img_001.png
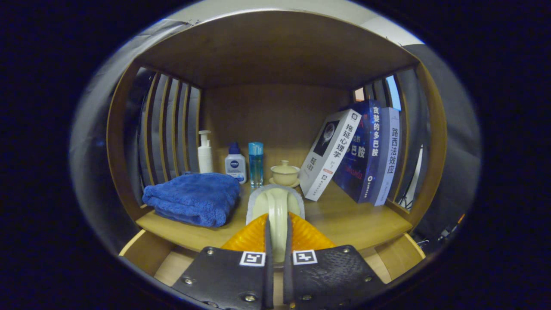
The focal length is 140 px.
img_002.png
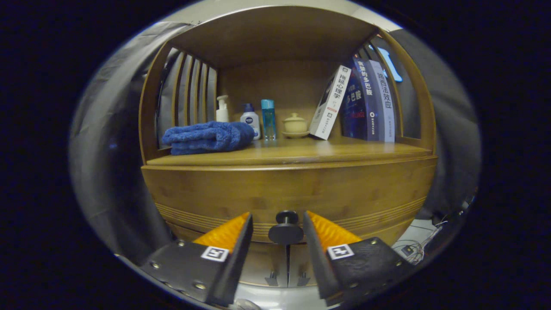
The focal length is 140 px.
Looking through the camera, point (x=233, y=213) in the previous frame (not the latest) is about 24.5 centimetres away.
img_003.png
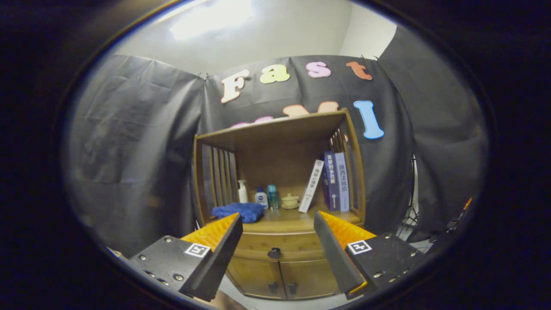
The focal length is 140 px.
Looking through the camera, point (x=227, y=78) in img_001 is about 32.5 centimetres away.
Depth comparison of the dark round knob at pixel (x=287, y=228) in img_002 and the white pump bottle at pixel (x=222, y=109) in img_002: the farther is the white pump bottle.
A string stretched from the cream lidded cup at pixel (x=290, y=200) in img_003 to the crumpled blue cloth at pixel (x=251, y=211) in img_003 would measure 20.4 centimetres.
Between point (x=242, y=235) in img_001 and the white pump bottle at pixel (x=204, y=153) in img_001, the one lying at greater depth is the white pump bottle at pixel (x=204, y=153) in img_001.
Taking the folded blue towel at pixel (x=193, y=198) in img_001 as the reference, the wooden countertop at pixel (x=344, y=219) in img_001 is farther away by 3.9 centimetres.
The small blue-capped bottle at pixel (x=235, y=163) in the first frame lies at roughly 37.3 centimetres from the camera.
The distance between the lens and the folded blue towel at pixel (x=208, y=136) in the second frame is 21.4 centimetres.
